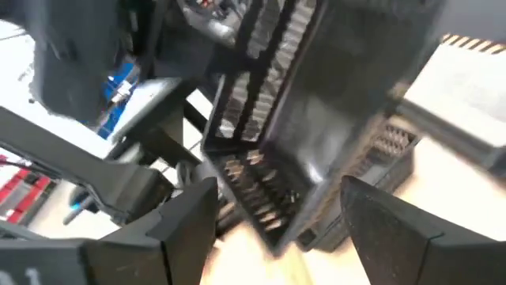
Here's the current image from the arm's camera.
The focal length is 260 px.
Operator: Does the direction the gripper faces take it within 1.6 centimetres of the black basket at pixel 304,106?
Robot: no
